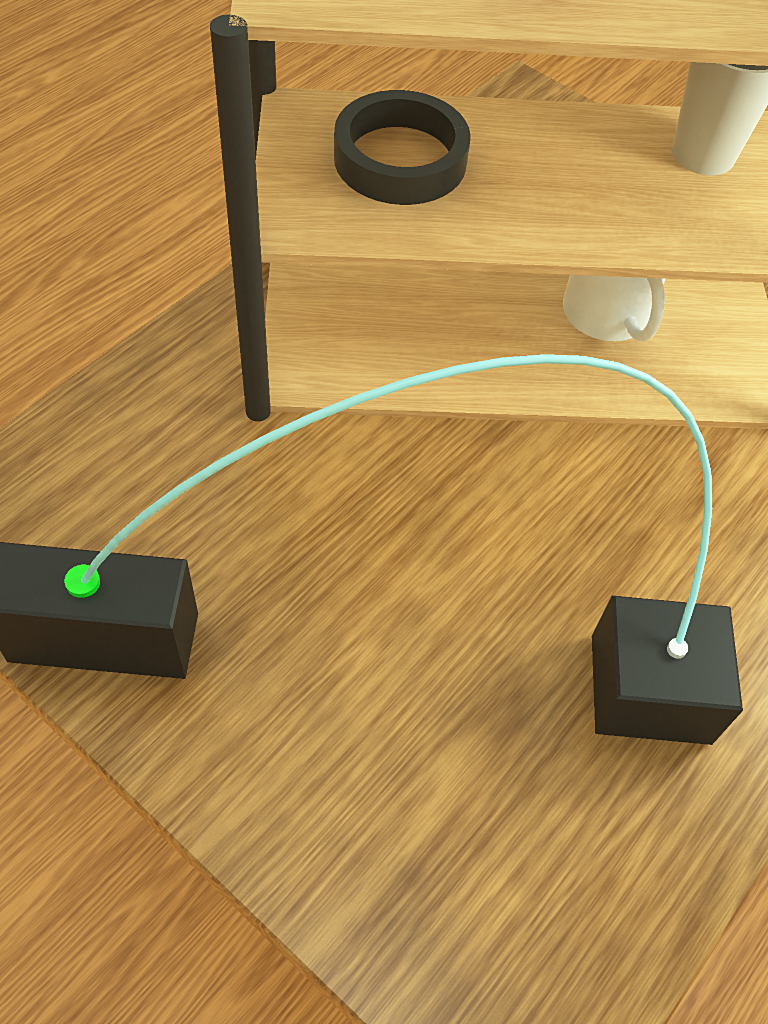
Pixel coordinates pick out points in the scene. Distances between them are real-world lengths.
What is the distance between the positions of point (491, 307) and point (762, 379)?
0.240m

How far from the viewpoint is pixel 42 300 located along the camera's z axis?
5.888 ft

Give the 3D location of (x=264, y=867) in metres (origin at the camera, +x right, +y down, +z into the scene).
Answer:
(-0.075, 0.223, 0.647)

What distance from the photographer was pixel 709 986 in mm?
1249

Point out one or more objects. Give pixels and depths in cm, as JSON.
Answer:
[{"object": "cup", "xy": [718, 115], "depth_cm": 72.2}]

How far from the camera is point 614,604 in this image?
2.263 ft

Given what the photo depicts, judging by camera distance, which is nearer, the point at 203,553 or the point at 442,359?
the point at 203,553

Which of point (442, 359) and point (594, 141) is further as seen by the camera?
point (442, 359)

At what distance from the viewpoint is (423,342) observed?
0.883m

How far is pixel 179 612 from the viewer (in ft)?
2.182

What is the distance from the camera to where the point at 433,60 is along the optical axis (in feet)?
7.332

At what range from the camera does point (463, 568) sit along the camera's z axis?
77.3cm

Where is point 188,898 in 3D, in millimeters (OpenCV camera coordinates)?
(-241, 476, 1271)

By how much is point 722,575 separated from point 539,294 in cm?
30.3

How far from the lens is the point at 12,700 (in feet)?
4.584

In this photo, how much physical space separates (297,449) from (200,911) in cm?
71.2

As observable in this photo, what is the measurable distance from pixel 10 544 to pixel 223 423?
0.220 metres

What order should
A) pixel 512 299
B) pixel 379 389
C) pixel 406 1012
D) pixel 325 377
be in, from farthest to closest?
pixel 512 299 → pixel 325 377 → pixel 406 1012 → pixel 379 389
